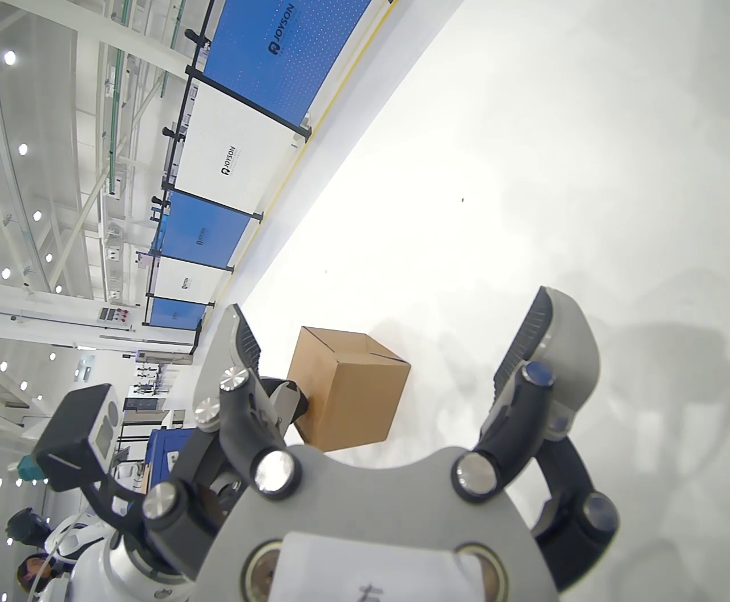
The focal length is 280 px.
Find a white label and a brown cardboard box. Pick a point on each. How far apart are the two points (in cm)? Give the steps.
White label: pixel (315, 567), depth ≈ 4.3 cm
Brown cardboard box: pixel (351, 379), depth ≈ 22.6 cm
Offset in the image plane ≈ 3.0 cm
Depth offset = 22.6 − 4.3 = 18.3 cm
Total distance = √(offset in the image plane² + depth offset²) = √(3.0² + 18.3²) = 18.5 cm
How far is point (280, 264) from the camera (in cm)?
63.2
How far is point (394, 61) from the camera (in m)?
1.948
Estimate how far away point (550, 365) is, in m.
0.078
